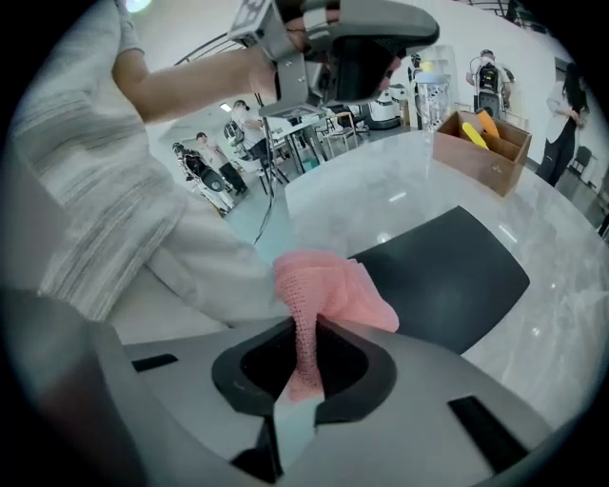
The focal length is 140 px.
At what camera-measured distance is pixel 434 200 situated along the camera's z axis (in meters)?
0.20

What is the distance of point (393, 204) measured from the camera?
227 mm

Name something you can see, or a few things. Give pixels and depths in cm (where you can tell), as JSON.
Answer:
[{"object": "book", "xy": [447, 277]}, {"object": "cloth", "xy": [328, 286], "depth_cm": 11.0}]

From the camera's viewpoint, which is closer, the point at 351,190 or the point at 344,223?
the point at 344,223

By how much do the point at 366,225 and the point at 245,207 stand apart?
2497mm

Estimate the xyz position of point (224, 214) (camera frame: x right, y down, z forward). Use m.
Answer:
(-1.626, -0.581, 2.541)

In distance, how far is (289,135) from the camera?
5.513 feet

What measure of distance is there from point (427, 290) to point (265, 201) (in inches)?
91.37

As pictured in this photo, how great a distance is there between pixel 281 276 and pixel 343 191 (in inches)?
10.29

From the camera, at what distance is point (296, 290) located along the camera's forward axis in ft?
0.34

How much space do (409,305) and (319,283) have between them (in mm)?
102

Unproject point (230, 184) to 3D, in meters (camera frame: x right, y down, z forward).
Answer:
(-1.654, -1.301, 2.748)

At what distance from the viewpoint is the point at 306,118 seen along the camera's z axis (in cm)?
151.9

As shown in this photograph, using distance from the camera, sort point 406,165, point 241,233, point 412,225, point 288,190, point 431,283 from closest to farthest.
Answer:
point 431,283, point 412,225, point 406,165, point 288,190, point 241,233

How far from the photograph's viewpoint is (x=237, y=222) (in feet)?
7.08

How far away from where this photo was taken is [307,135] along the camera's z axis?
6.384ft

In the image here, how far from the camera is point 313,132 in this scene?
74.13 inches

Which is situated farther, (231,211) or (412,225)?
(231,211)
